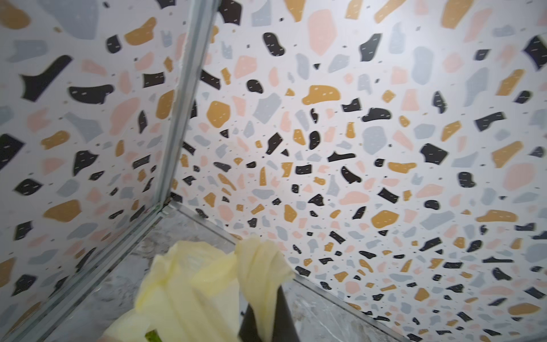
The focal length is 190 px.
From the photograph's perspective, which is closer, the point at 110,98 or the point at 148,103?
the point at 110,98

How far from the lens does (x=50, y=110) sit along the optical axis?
0.740 feet

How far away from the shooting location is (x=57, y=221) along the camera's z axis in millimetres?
313

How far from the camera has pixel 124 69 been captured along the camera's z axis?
281mm

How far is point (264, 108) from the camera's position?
16.69 inches

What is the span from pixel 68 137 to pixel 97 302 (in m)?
0.31

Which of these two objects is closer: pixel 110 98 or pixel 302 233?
pixel 110 98

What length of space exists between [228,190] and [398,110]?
1.468 ft

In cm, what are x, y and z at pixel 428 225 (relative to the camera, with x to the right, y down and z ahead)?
(40.6, 11.4, 49.4)

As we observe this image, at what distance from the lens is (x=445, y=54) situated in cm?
33.0

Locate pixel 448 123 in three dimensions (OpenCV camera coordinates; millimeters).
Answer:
(352, -100, 378)

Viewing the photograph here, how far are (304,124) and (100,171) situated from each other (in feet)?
1.31

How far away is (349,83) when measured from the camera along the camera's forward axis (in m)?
0.37

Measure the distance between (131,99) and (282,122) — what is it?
0.28 metres

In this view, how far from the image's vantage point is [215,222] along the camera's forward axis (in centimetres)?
63.4

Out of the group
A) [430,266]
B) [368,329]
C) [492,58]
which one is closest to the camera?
[492,58]

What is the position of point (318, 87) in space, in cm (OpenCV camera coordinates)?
(9.7, -16.9, 38.7)

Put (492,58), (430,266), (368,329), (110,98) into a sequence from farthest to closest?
(368,329)
(430,266)
(492,58)
(110,98)

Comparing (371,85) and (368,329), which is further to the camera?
(368,329)

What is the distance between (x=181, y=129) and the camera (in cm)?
46.4

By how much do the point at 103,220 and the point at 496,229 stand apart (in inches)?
35.86

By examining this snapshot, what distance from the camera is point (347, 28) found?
33.5 cm

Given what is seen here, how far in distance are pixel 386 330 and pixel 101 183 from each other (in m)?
0.95
